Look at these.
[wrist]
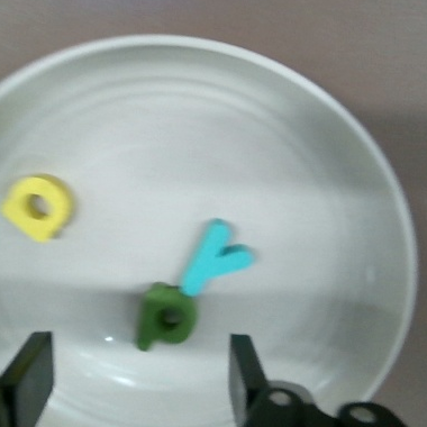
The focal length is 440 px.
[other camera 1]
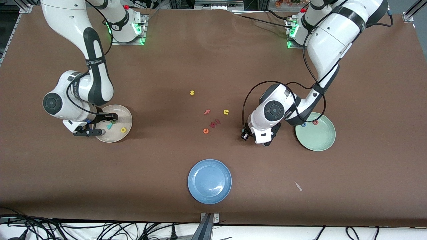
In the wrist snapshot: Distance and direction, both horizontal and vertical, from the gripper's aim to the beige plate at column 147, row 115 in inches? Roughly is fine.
right: 0 inches; up: 4 inches
